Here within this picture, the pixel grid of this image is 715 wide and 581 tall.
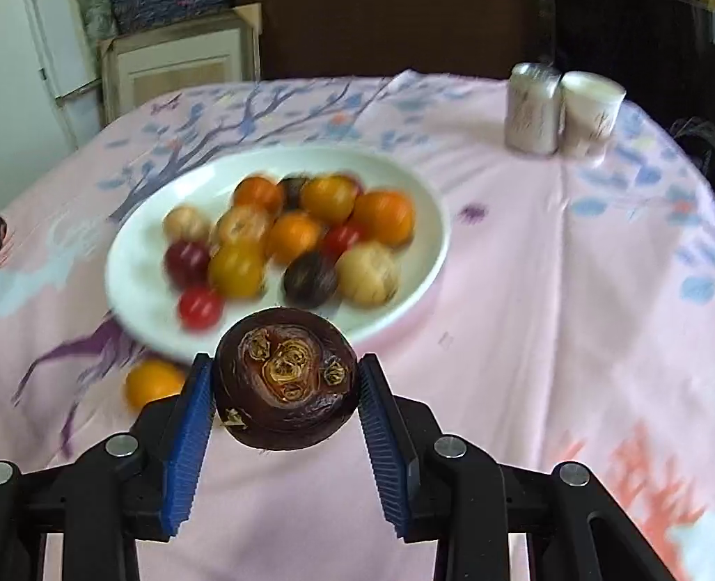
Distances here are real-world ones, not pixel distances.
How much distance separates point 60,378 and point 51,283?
121 mm

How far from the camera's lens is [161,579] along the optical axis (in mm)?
158

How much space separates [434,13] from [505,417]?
112.8 centimetres

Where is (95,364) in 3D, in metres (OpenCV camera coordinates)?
(-0.181, 0.056, 0.258)

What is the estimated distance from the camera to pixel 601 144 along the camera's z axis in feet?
1.285

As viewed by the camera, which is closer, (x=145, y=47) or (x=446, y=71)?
(x=446, y=71)

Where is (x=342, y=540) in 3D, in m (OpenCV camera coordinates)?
(-0.003, 0.118, 0.179)

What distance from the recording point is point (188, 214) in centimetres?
31.0

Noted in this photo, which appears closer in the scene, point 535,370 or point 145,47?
point 535,370

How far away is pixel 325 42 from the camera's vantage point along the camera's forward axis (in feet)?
3.616

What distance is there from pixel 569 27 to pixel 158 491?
1192 millimetres

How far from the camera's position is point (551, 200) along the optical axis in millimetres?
365

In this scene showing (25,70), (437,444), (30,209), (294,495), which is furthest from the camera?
(25,70)

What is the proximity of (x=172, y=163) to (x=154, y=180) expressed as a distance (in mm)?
40

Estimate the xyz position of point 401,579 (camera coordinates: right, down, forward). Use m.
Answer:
(0.025, 0.130, 0.162)

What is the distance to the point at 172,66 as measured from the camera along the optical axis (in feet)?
3.869

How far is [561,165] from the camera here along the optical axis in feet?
1.348

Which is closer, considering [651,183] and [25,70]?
[651,183]

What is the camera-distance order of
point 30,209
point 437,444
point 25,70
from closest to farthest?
point 437,444
point 30,209
point 25,70

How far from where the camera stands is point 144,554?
0.167m

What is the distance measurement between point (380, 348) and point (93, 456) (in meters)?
0.206

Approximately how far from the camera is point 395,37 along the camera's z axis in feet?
3.462

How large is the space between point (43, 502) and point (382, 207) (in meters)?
0.269
